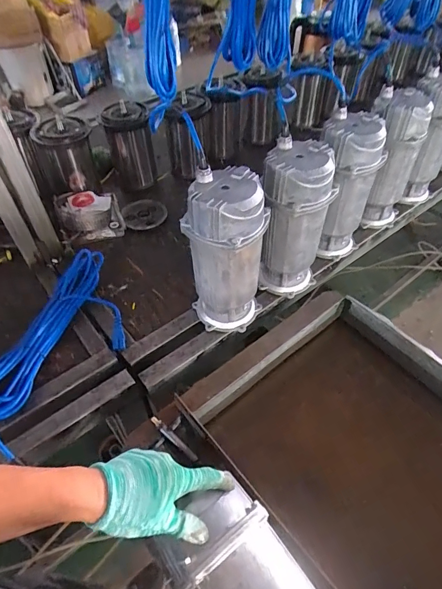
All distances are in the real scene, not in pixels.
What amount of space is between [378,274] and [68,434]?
1.687m

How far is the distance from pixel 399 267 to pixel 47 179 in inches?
63.89

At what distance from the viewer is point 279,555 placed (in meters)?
0.433

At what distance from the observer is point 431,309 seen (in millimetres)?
1796

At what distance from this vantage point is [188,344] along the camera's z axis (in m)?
0.753

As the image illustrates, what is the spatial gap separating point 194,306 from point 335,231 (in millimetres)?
356

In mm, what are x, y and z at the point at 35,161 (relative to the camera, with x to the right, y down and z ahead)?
(-514, -370, 1050)

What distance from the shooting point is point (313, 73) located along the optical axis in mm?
1220

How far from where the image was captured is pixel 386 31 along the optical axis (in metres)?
1.388

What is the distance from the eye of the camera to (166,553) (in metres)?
0.430

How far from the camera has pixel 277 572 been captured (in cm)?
41.3

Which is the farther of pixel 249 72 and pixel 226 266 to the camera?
pixel 249 72

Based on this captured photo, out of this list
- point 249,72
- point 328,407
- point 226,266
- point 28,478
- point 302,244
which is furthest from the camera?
point 249,72

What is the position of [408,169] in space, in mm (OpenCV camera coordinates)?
(432, -288, 869)

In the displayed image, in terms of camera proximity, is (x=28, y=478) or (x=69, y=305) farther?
(x=69, y=305)

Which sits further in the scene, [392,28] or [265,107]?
[392,28]

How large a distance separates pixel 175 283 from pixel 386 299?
1.154 metres

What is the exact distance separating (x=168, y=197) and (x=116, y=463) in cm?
94.1

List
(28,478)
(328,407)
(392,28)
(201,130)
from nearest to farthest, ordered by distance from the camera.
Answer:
(28,478) < (328,407) < (201,130) < (392,28)

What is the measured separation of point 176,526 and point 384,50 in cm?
170.1

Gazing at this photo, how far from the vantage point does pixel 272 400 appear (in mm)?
799

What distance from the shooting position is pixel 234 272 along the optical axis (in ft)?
2.116

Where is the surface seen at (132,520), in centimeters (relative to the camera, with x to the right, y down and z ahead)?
(-9.0, 22.9, 38.4)
